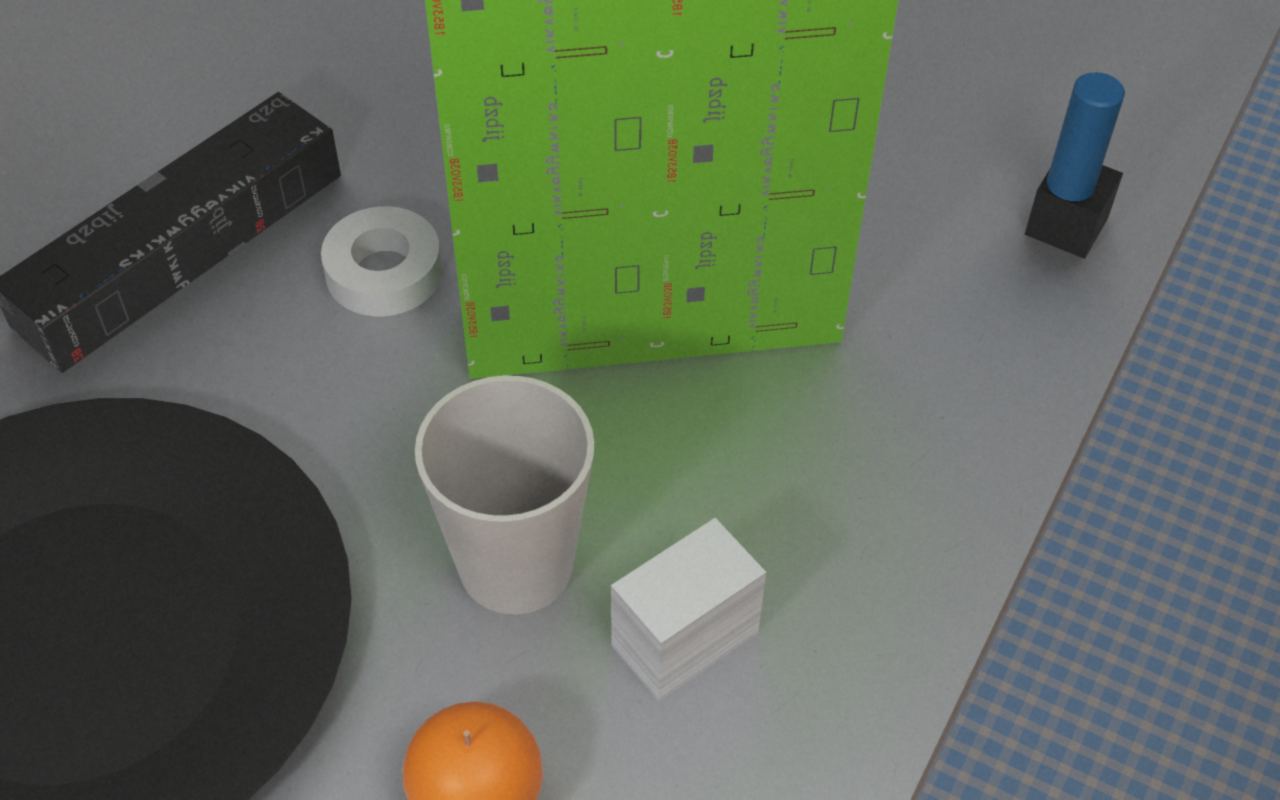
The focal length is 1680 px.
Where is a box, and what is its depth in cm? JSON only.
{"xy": [167, 231], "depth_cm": 90.1}
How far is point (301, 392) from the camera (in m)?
0.885
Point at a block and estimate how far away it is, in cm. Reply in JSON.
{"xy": [686, 608], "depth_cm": 74.5}
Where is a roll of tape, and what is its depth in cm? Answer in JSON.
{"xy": [389, 283], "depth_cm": 90.6}
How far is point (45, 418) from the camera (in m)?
0.851
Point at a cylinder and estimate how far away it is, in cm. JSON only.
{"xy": [1085, 136], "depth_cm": 88.3}
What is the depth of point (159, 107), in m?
1.014
